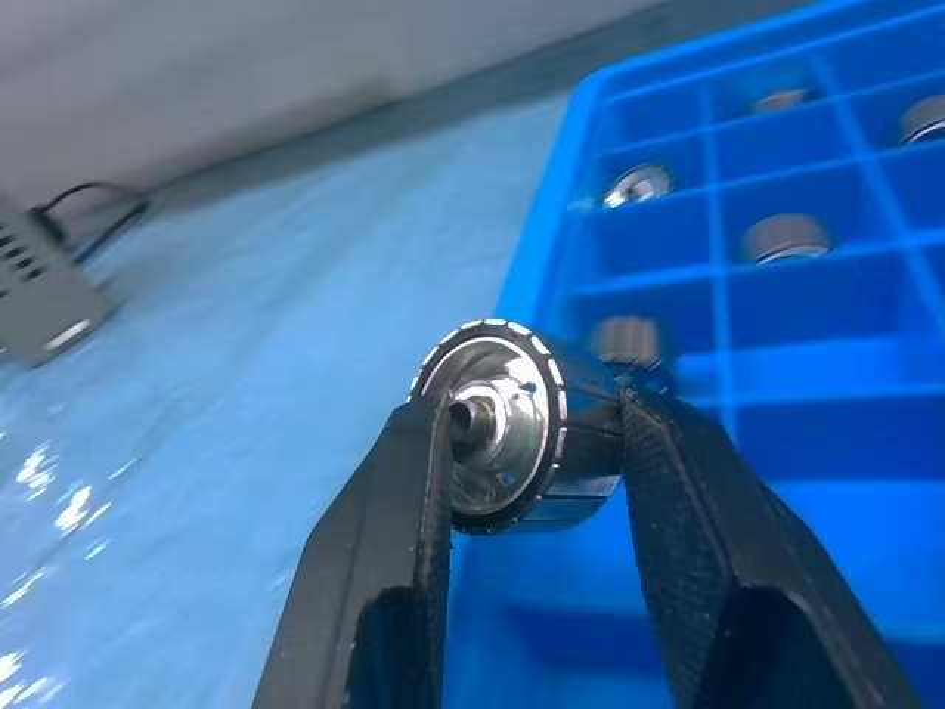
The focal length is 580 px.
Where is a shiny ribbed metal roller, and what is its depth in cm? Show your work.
Position in the image: (533, 412)
Edge pixels: (510, 322), (522, 527)
Span in pixels = sqrt((522 - 510)**2 + (527 - 322)**2) = 205 px
Real span ~ 3.4 cm
Depth = focal length * real span / span in pixels = 580 * 3.4 / 205 = 9.6 cm
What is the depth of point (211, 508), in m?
0.269
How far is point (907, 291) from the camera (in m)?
0.164
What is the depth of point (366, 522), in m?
0.066
